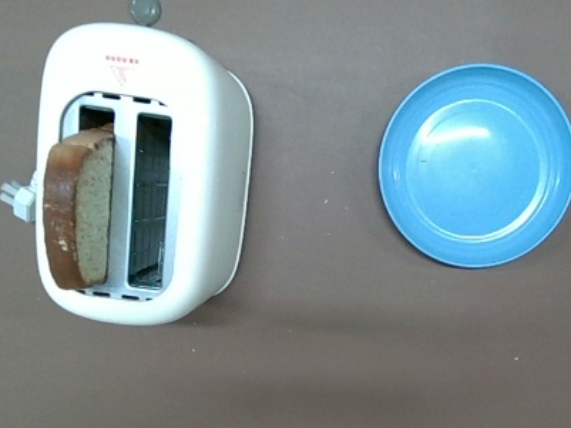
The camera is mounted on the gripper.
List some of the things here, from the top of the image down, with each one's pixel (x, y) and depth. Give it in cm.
1. white toaster: [184, 122]; 39.6 cm
2. bread slice: [79, 172]; 34.6 cm

